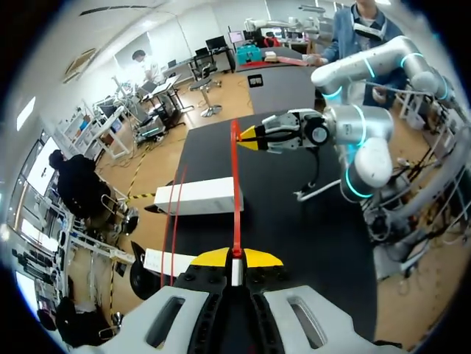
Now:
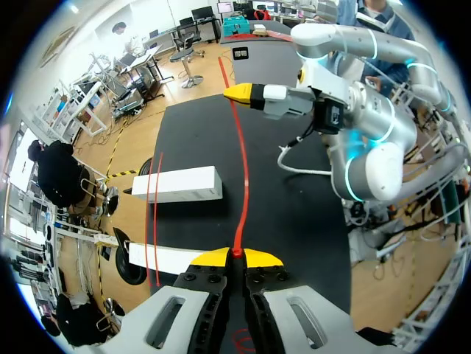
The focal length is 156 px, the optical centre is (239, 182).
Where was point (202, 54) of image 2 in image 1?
[219, 84]
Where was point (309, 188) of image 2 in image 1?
[329, 198]
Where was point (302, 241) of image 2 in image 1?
[325, 250]
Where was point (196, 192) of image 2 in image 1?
[217, 202]
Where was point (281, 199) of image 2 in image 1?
[302, 210]
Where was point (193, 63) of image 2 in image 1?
[211, 93]
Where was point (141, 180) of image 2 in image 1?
[164, 190]
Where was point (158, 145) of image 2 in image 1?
[181, 163]
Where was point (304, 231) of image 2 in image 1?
[326, 240]
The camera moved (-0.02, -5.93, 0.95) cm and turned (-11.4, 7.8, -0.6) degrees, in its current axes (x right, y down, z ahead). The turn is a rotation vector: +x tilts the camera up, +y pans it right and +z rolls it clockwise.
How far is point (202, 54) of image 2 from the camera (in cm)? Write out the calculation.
Match in image 1: (219, 84)
Lens distortion: too large to triangulate
Estimated depth ~ 241.2 cm
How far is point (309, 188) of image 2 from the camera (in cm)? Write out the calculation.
Match in image 1: (329, 198)
Lens distortion: too large to triangulate
Estimated depth ~ 47.6 cm
